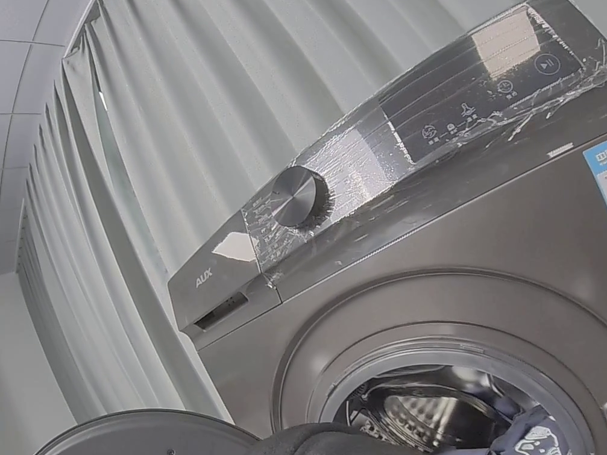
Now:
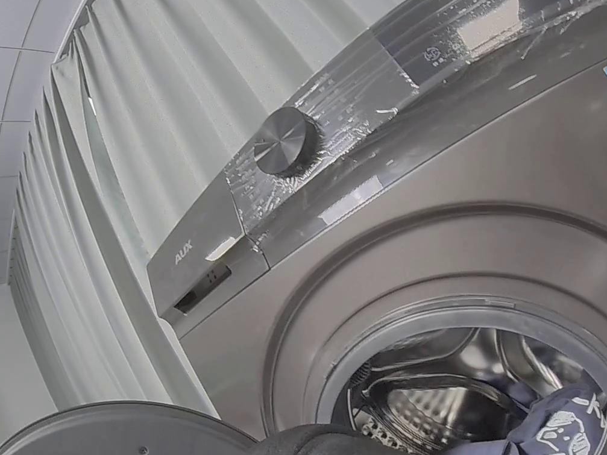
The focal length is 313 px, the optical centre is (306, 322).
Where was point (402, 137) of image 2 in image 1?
[398, 206]
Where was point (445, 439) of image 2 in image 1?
[436, 442]
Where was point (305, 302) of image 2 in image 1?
[311, 332]
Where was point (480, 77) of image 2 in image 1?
[469, 157]
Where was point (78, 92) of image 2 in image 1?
[89, 89]
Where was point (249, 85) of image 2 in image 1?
[260, 93]
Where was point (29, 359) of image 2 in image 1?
[37, 348]
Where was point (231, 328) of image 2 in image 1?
[246, 347]
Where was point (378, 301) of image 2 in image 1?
[373, 336]
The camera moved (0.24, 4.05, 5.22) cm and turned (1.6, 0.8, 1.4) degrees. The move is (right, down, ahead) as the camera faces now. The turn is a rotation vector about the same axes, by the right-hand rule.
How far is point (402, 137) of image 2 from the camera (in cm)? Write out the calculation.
Match in image 1: (398, 206)
Lens distortion: too large to triangulate
Estimated depth ≈ 20.2 cm
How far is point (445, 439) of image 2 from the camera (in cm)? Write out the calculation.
Match in image 1: (436, 442)
Lens distortion: too large to triangulate
Estimated depth ≈ 59.6 cm
